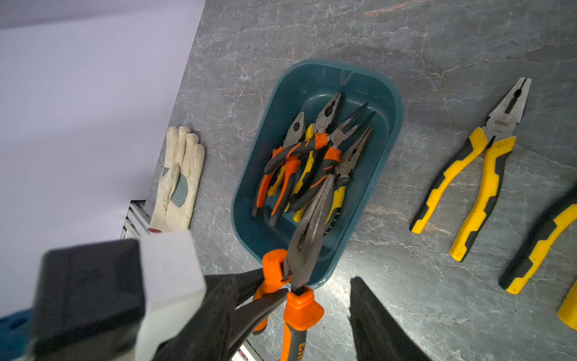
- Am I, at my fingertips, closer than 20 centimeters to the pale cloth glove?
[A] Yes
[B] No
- [B]
